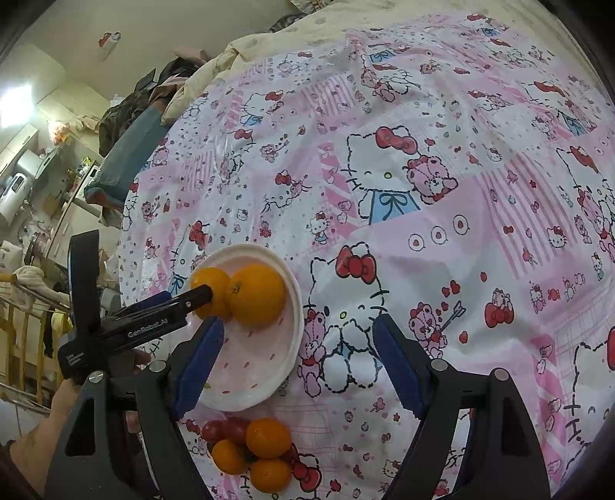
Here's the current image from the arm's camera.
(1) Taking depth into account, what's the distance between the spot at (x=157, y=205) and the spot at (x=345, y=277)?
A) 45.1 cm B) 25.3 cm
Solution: A)
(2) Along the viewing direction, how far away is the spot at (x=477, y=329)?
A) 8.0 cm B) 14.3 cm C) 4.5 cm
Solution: B)
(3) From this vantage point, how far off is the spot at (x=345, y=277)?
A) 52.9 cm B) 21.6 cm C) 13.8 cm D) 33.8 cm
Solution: B)
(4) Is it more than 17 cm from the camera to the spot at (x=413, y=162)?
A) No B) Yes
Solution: B)
